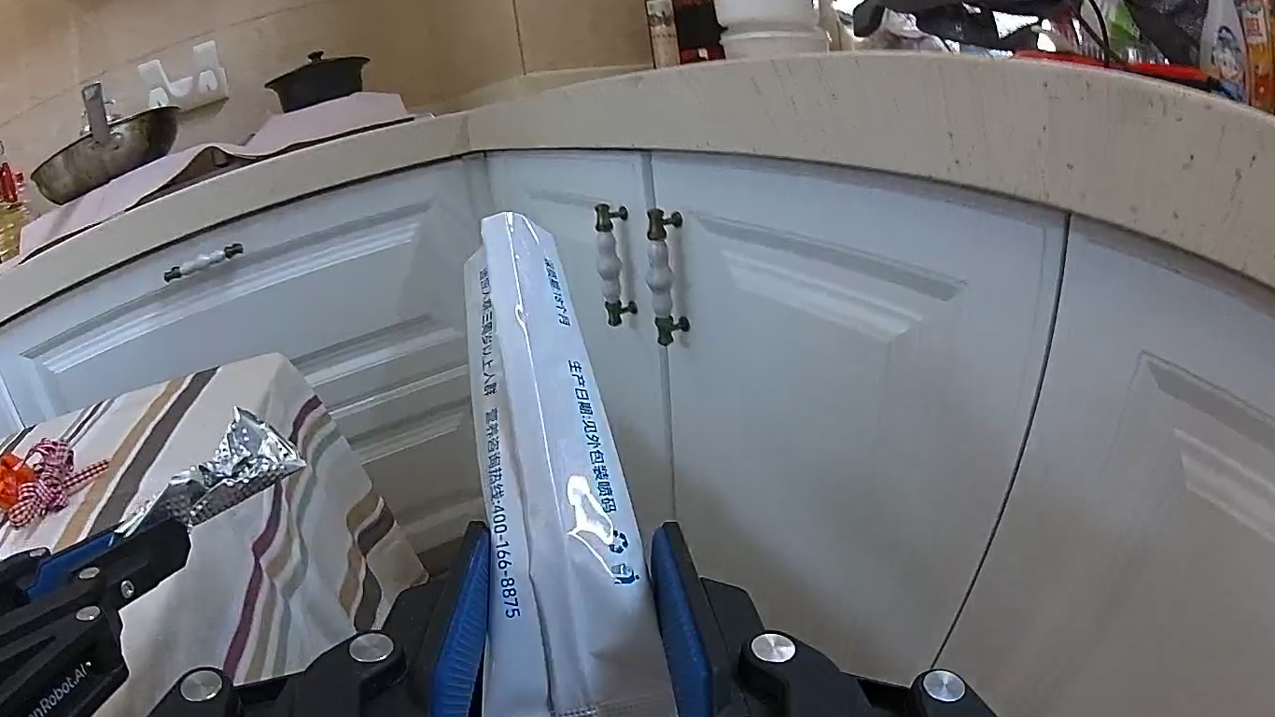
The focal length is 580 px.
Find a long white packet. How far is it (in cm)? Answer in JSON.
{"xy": [602, 643], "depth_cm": 10.3}
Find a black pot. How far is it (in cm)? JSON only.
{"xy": [322, 78], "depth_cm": 82.4}
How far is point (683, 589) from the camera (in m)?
0.094
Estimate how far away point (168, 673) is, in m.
0.187
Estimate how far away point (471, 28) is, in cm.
92.1
